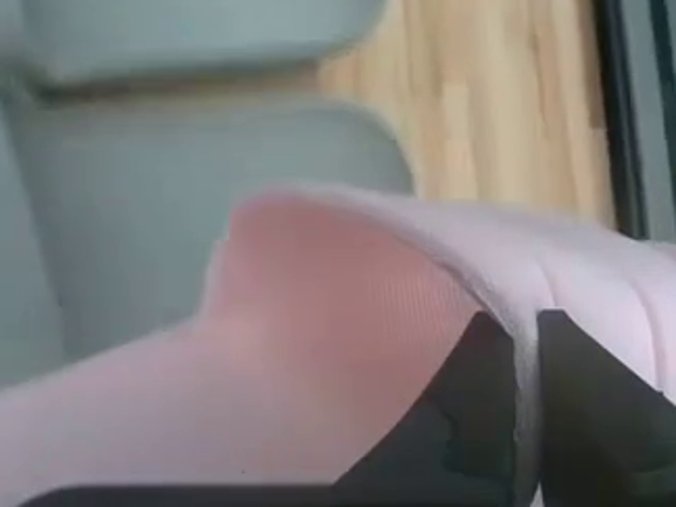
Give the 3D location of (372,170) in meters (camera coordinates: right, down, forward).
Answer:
(0.014, -0.033, 0.266)

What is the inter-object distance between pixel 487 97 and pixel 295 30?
269mm

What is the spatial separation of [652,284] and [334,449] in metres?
0.075

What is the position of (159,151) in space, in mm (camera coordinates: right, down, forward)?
(-58, -35, 238)

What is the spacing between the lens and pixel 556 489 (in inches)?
3.24

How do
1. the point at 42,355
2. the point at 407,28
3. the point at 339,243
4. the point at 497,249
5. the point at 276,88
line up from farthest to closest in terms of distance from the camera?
the point at 407,28
the point at 276,88
the point at 42,355
the point at 339,243
the point at 497,249

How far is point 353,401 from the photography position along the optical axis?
14.6 cm

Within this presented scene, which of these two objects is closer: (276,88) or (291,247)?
(291,247)

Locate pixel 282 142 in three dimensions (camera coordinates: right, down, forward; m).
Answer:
(-0.019, -0.040, 0.252)

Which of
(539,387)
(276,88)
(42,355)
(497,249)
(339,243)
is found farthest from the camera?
(276,88)

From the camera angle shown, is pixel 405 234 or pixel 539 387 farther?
pixel 405 234

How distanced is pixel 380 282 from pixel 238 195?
0.121 meters

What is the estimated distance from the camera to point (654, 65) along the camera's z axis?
1714 mm

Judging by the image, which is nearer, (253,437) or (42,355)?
(253,437)

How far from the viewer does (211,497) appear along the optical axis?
37 mm

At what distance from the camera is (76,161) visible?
232 millimetres

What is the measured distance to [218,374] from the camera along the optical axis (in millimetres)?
172

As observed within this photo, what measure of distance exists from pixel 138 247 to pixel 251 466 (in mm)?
101

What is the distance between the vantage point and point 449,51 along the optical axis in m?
0.485

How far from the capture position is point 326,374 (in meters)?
0.152

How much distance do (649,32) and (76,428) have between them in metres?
1.905

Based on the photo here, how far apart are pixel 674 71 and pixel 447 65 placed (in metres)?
1.569

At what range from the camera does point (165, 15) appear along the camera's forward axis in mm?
247
